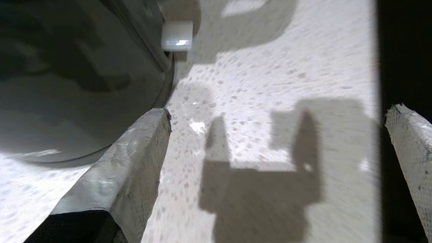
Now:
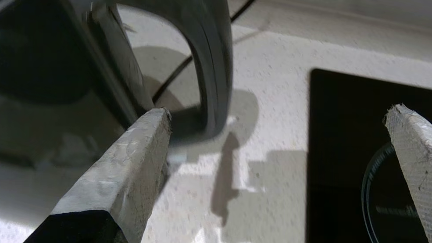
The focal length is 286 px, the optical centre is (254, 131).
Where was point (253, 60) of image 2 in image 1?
out of view
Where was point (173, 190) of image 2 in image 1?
[186, 99]
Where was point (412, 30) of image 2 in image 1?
out of view
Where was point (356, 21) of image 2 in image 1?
out of view
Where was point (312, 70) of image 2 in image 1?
out of view
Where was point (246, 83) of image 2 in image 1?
out of view
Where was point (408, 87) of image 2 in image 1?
out of view
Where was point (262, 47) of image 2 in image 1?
out of view
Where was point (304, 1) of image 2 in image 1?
out of view
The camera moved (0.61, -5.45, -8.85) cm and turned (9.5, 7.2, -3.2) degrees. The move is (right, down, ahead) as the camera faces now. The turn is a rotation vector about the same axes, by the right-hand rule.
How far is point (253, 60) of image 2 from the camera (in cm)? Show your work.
Match in image 1: out of view, so can't triangulate
Depth ≈ 38.8 cm
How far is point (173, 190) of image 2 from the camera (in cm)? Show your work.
Match in image 1: (186, 99)
Lens distortion: small
With the camera's turn undone = (186, 99) rotated by (-9.5, -7.2, 3.2) degrees = (148, 141)
Parallax in y = 141 - 190 = -49 px
Pixels from centre = 141 - 131 = 10 px
Depth = (focal length * move down - pixels from centre * move ahead) / parallax = (286 * (-5.45) - 10 * (-8.85)) / (-49) = (-1558.7 - (-88.5)) / (-49) = -1470.2 / (-49) = 30.0 cm
